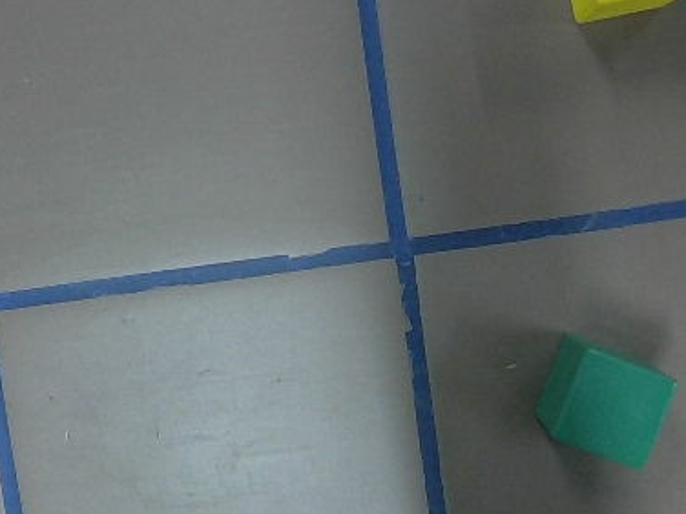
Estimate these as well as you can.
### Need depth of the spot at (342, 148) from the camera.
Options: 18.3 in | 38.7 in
18.3 in

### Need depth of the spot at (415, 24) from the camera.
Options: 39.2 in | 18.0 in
18.0 in

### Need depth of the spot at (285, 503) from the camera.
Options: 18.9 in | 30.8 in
18.9 in

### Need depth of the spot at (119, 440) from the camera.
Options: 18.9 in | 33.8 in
18.9 in

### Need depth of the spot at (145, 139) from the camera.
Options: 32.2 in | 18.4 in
18.4 in

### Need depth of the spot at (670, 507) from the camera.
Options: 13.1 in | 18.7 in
18.7 in

